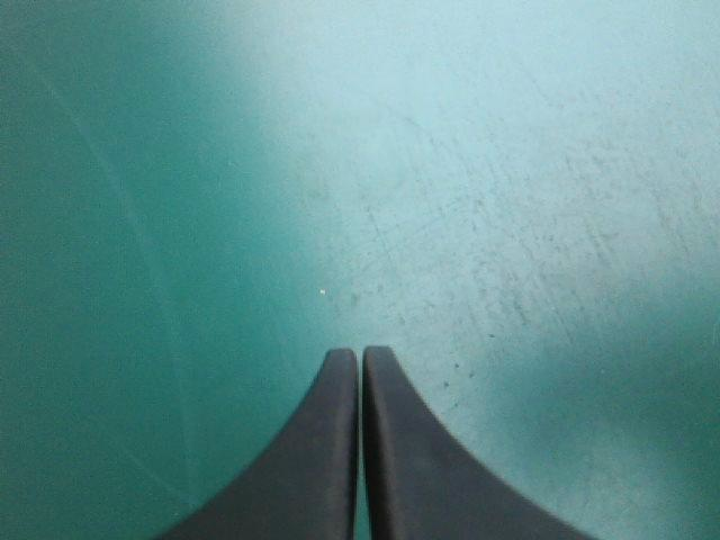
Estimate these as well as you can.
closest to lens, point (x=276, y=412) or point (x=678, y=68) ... Point (x=276, y=412)
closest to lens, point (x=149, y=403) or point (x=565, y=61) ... Point (x=149, y=403)
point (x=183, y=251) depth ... 37.7 cm
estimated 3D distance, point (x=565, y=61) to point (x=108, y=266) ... 35.6 cm
